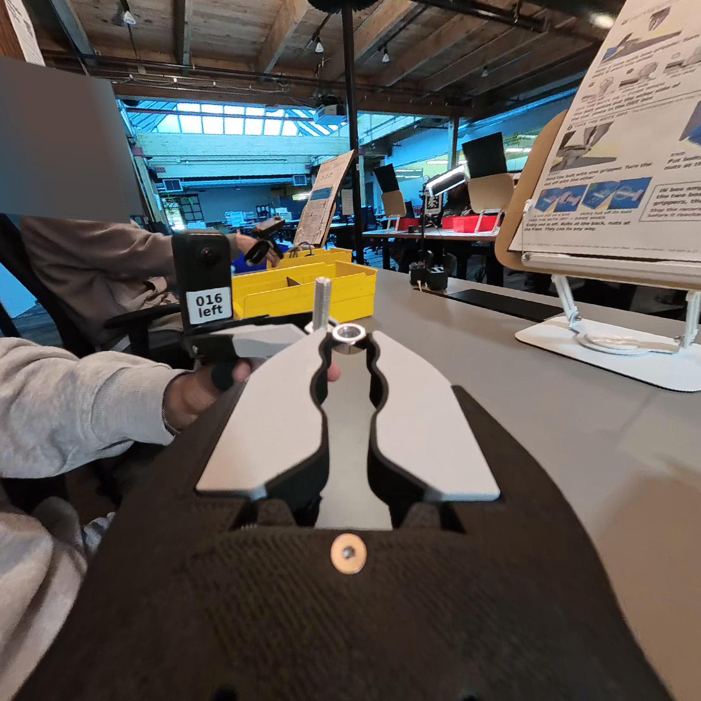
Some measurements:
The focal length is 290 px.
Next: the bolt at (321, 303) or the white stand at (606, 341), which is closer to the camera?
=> the bolt
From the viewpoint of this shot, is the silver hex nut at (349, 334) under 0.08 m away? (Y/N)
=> N
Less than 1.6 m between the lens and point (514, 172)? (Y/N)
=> N
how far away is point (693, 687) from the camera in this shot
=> roughly 0.14 m
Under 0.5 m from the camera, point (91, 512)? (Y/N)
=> N
